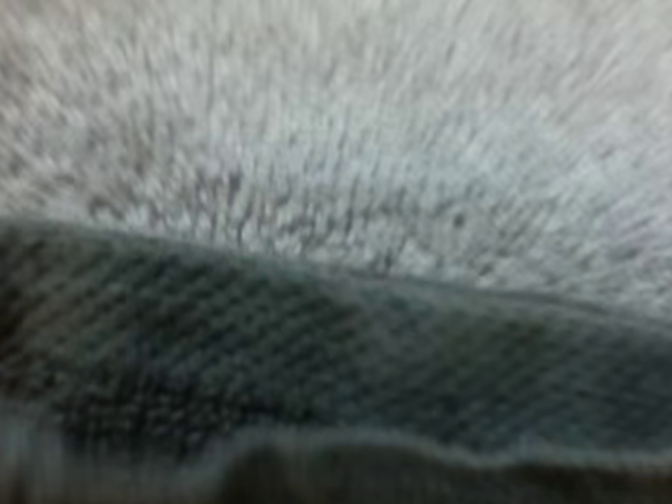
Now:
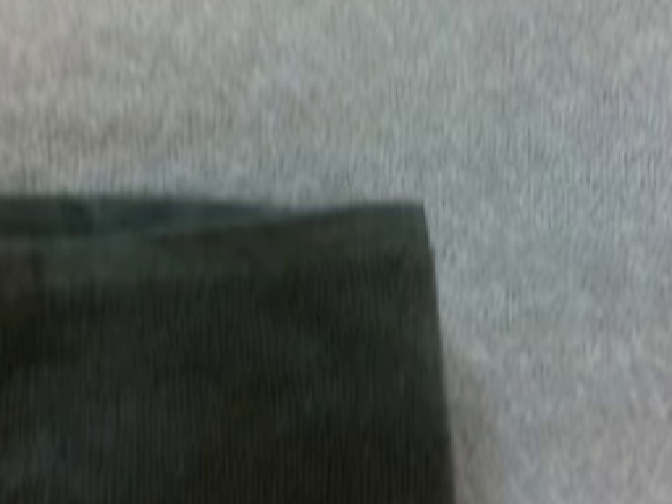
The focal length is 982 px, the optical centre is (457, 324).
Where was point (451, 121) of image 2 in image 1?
out of view
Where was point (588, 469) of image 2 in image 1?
out of view
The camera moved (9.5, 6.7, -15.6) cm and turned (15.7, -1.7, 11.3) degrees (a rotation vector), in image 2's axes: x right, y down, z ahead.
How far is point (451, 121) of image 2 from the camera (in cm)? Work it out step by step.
Same point in image 1: out of view, so can't triangulate
Estimated depth ≈ 28.9 cm
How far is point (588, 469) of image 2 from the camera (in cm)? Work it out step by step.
Same point in image 1: out of view, so can't triangulate
Estimated depth ≈ 27.5 cm
